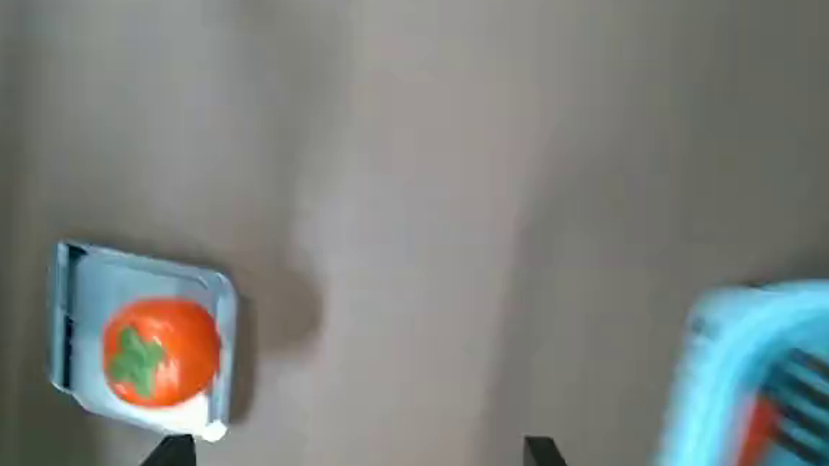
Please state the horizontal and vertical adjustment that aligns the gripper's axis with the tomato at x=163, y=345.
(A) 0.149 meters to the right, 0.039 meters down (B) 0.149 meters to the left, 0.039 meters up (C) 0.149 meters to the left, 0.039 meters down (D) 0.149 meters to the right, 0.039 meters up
(C) 0.149 meters to the left, 0.039 meters down
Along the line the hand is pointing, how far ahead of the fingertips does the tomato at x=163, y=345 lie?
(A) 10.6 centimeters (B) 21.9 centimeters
(B) 21.9 centimeters
